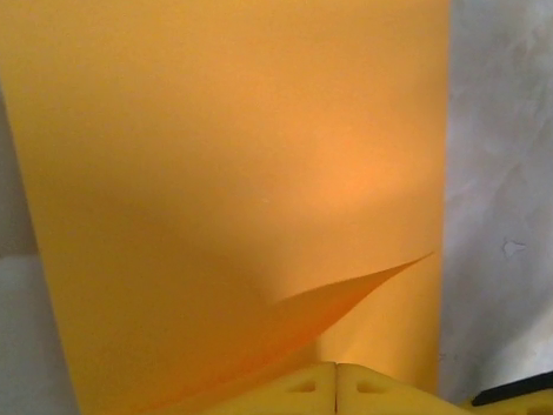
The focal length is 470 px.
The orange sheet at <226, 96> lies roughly 61mm from the fingertips.
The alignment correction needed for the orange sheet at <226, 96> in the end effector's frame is 21mm left and 55mm up.
